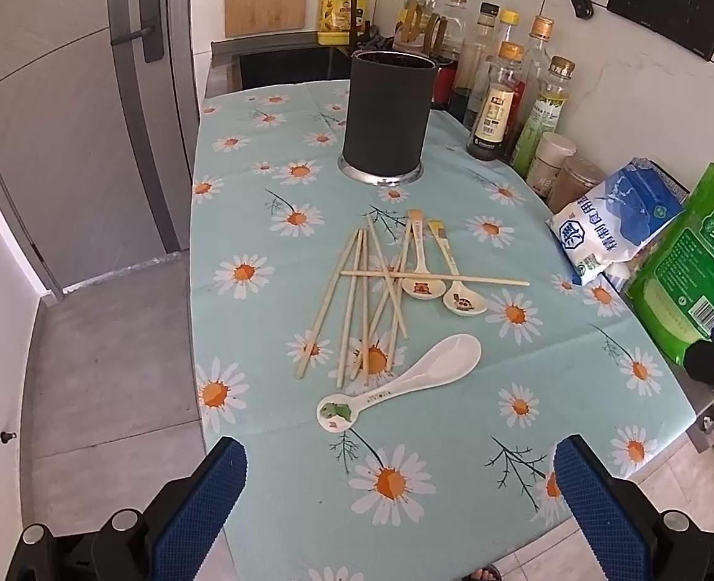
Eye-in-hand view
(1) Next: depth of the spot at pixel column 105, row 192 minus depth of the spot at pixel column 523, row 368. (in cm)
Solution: 93.2
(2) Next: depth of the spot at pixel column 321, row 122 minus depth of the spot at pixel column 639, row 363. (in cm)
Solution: 29.8
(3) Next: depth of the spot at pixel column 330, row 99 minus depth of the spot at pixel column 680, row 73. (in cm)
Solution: 42.7
